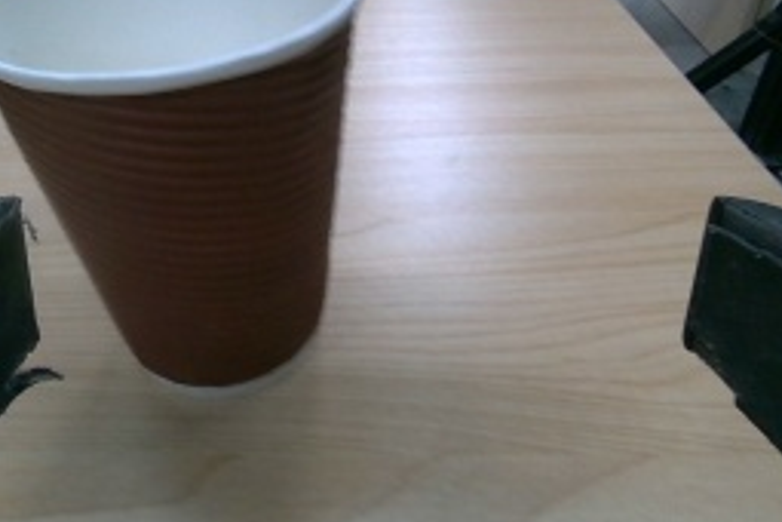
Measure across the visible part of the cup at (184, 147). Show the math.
Physical size ≈ 7.4 cm
Endpoints: (59, 217), (351, 54)
Size in the image = √((351 − 59)² + (217 − 54)²) = 334 px
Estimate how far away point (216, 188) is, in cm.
13.6
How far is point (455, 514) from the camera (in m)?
0.159
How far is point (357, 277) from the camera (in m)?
0.225
